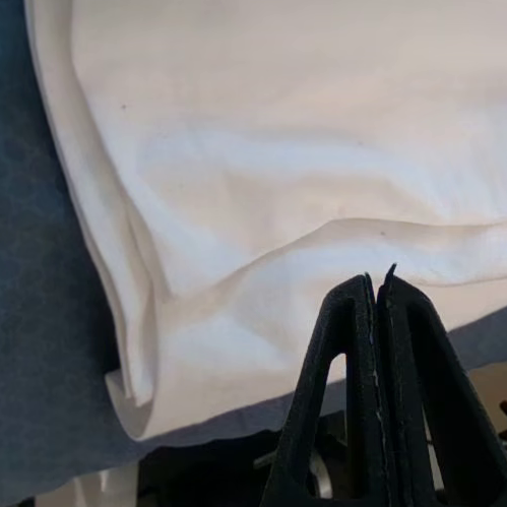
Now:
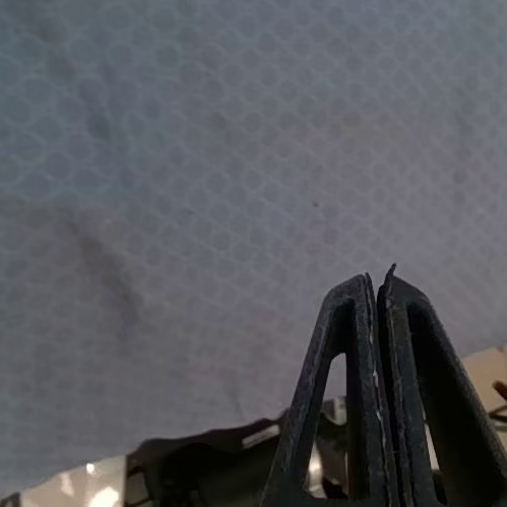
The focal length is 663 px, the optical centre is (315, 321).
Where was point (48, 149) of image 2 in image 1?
[61, 169]
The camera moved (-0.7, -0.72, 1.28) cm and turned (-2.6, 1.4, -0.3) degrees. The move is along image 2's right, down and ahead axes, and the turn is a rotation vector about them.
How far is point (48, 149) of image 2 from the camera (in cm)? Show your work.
Match in image 1: (61, 169)
Lens distortion: small
Without the rotation = (61, 169) rotated by (2.6, -1.4, 0.3) degrees = (40, 134)
Shift in y = 134 − 149 = -15 px
Pixels from centre = 134 − 321 = -187 px
Depth = (focal length × move down − pixels from centre × move ahead) ÷ shift = (663 × (-0.72) − (-187) × 1.28) ÷ (-15) = (-477.36 − (-239.36)) ÷ (-15) = -238 ÷ (-15) = 15.9 cm
